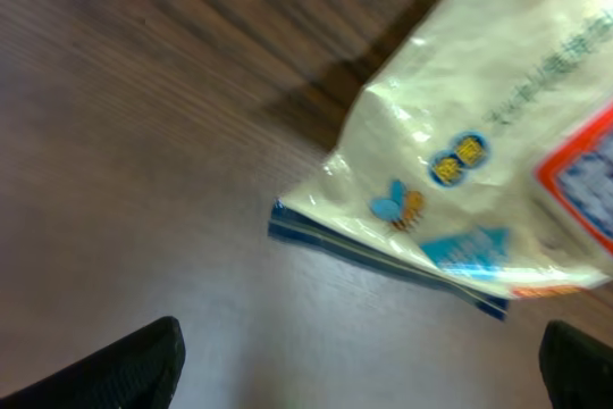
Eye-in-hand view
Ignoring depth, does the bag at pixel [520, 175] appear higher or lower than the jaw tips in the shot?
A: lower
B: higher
B
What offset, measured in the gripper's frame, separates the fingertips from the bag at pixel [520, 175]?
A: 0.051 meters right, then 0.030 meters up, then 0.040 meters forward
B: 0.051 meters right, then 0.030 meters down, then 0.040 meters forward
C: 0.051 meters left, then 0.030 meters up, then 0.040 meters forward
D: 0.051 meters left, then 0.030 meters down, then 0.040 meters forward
A
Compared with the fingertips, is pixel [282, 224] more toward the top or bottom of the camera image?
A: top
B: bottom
A
